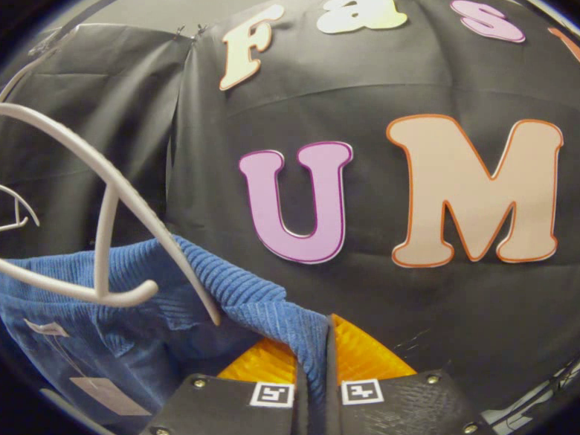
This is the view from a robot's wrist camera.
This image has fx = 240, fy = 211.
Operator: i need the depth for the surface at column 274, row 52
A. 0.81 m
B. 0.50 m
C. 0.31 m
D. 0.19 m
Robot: B
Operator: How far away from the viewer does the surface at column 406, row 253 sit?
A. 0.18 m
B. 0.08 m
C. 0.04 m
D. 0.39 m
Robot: D
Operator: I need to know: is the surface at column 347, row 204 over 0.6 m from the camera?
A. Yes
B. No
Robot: B
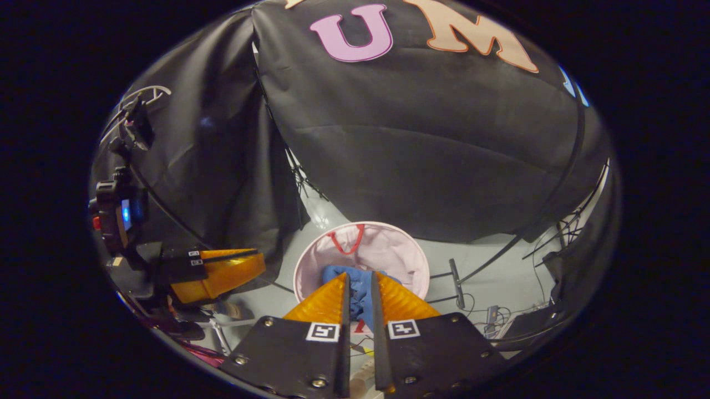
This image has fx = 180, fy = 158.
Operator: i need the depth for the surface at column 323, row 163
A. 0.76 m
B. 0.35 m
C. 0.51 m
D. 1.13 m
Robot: A
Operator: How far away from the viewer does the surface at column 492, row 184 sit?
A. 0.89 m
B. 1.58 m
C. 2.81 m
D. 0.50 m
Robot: D
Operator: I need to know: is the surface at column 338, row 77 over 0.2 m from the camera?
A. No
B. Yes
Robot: B
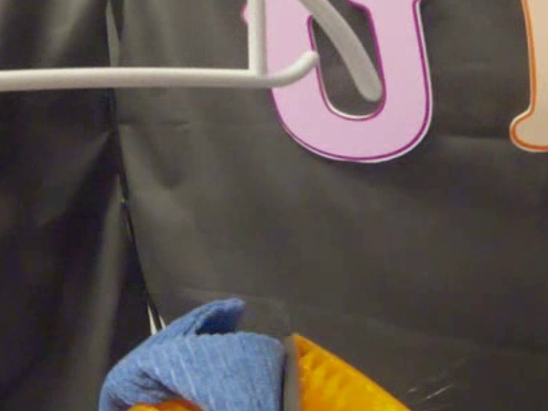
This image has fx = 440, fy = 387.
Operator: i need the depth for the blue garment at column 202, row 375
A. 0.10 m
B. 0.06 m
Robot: A
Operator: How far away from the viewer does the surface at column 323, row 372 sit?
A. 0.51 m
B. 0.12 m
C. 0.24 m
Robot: B
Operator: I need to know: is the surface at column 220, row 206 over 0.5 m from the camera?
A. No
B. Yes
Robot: B
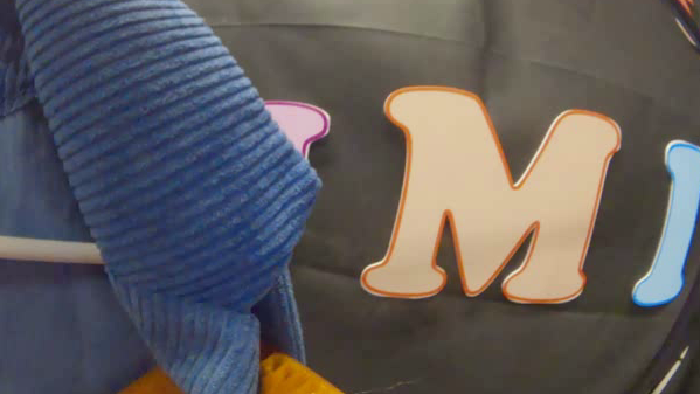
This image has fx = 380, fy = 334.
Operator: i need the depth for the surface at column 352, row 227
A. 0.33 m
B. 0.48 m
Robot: B
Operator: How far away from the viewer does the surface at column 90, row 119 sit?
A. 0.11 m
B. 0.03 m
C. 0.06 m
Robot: C
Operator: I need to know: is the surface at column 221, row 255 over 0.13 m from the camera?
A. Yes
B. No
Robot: B
